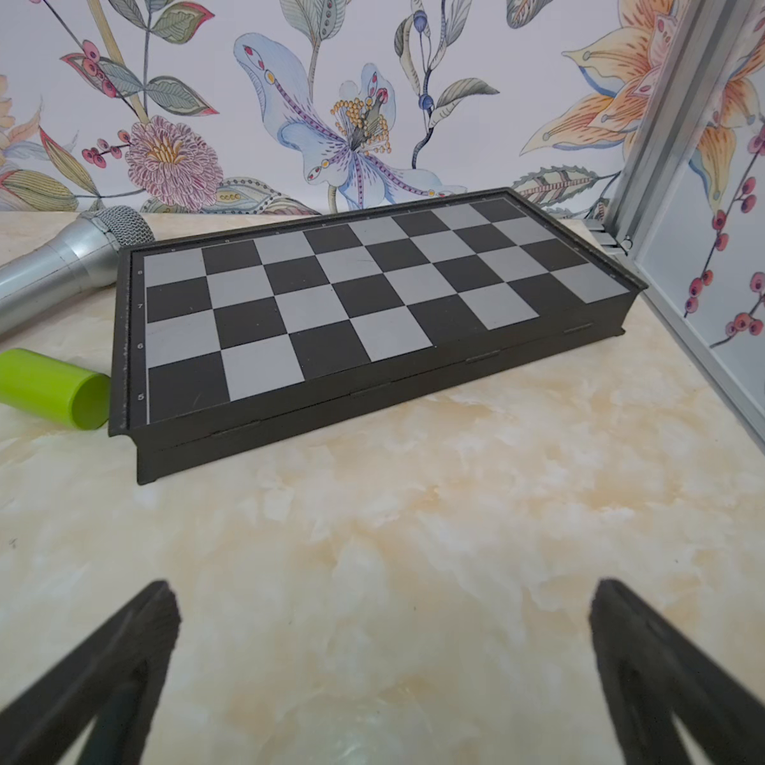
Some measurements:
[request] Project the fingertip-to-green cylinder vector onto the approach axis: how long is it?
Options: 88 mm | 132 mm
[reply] 132 mm
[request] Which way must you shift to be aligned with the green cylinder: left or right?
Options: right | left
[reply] left
